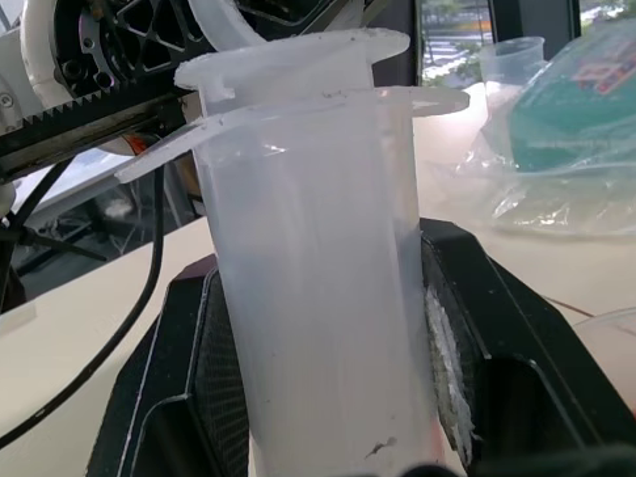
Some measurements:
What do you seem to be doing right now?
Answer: I seem to be gripping a translucent plastic piece between two black fingers above or beside a pale table.
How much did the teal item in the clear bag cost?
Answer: I can't tell what it cost just from looking at it.
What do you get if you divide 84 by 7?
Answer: Dividing 84 by 7 gives 12.
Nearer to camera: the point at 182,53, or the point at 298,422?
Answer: I'd say the point at 298,422.
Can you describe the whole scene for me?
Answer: A translucent white plastic tube with a flared rim fills the middle of the view, held between two black gripper fingers. Behind it are a pale tabletop, dark machinery with a toothed rail and a black cable on the left, and a clear plastic bag with something teal in it on the right. Windows at the back show some daylight and greenery.
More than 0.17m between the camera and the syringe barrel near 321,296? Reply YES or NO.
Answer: NO
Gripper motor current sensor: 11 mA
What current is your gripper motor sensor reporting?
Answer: 11 mA
